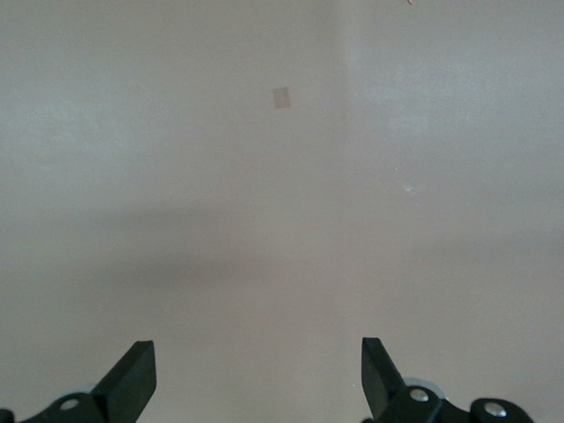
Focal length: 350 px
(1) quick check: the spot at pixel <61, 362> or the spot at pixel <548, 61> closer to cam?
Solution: The spot at pixel <548, 61>
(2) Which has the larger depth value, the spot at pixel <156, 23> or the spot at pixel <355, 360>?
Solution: The spot at pixel <355, 360>
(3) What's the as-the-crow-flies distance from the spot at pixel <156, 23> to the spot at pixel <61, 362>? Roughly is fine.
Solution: Roughly 24 inches
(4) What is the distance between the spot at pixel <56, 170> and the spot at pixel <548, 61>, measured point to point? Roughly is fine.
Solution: Roughly 31 inches
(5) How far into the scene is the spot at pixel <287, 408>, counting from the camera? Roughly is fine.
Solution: Roughly 25 inches
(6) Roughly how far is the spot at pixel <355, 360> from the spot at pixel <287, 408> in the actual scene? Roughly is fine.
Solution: Roughly 6 inches
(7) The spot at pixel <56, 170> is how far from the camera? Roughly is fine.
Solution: Roughly 22 inches
